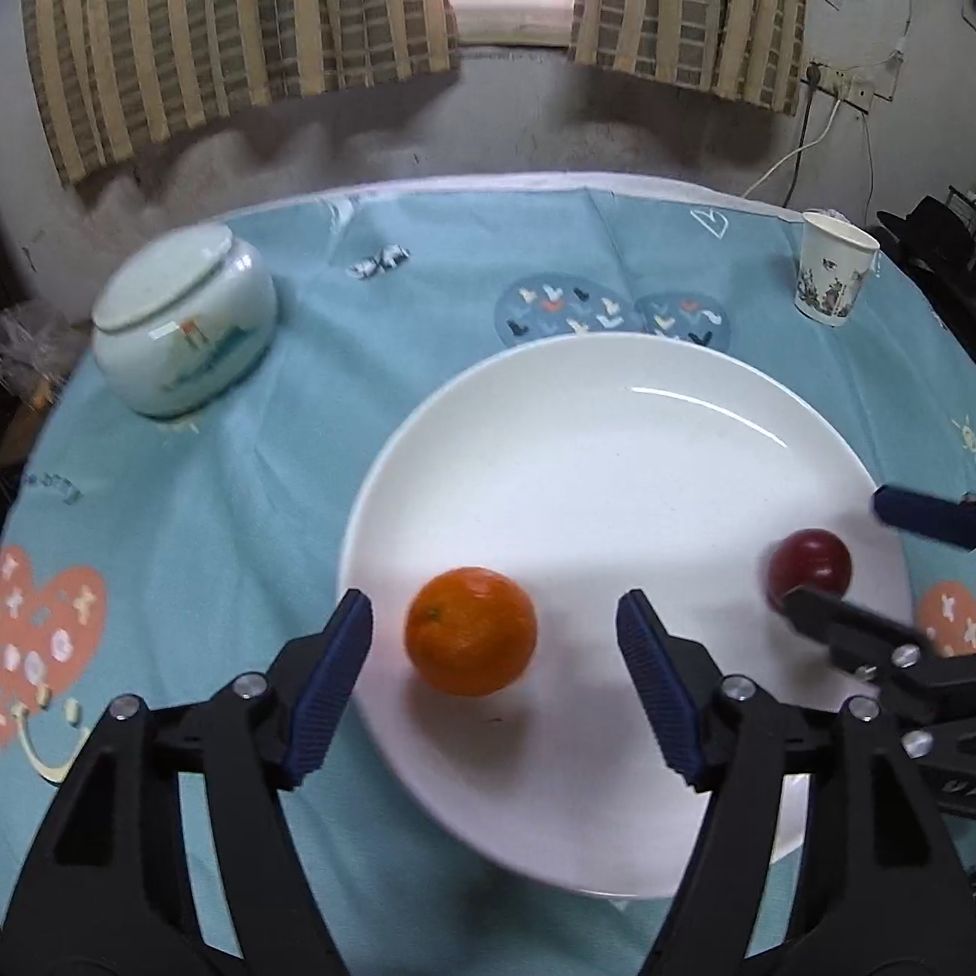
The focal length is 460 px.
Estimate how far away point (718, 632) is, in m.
0.173
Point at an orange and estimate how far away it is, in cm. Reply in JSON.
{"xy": [471, 631], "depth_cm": 14.1}
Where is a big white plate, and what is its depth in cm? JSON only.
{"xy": [613, 421], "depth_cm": 22.7}
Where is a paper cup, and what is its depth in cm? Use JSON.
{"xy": [835, 267], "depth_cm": 25.9}
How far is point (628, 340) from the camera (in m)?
0.229
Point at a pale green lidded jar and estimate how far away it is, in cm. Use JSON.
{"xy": [182, 331], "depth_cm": 20.5}
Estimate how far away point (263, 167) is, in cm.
70.1
